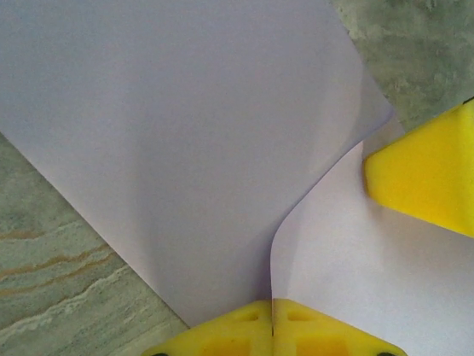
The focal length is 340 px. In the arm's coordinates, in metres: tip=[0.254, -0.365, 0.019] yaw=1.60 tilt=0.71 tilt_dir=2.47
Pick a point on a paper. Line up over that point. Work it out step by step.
Paper: at (429, 288)
Where the gripper would land: (265, 316)
Offset right in the image: about 0.072 m
Offset up in the image: about 0.001 m
Image right, in the arm's axes = (cos(yaw), sin(yaw)) = (cos(1.60), sin(1.60)) = (-0.029, 1.000)
Image up, in the arm's axes = (-sin(yaw), cos(yaw)) = (-1.000, -0.029)
Move = offset right * image right + offset up * image up = 0.072 * (-0.029, 1.000) + 0.001 * (-1.000, -0.029) = (-0.003, 0.072) m
Goal = tip + move = (0.254, -0.365) + (-0.003, 0.072) = (0.251, -0.293) m
Distance to move = sqrt((-0.003)^2 + 0.072^2) = 0.072 m
Lined up before moving (within 0.02 m)? 0.072 >= 0.02, so no
